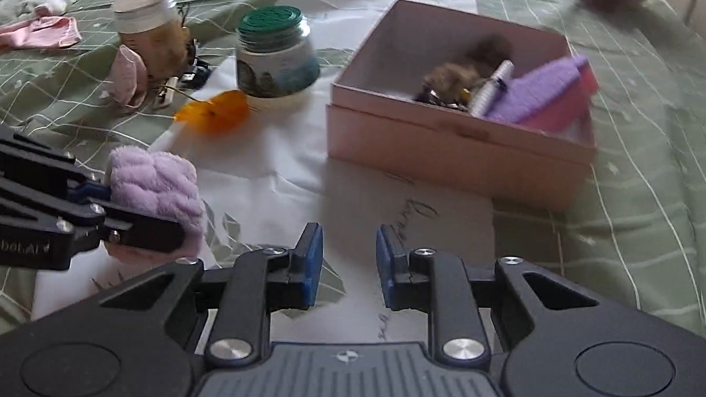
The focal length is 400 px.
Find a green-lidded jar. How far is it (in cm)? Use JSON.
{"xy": [276, 55], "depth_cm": 35.0}
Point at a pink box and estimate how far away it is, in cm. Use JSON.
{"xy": [376, 124], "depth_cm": 28.6}
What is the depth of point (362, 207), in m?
0.28
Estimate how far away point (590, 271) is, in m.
0.22
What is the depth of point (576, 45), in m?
0.51
